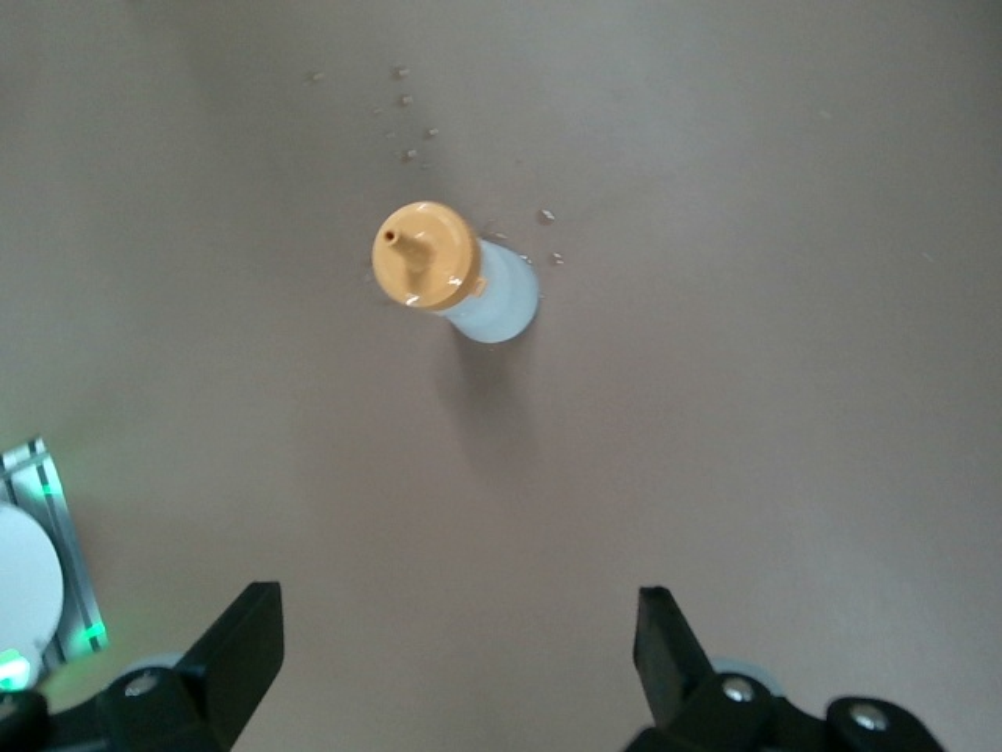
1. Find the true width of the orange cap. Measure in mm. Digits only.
54
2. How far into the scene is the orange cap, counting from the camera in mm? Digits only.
300
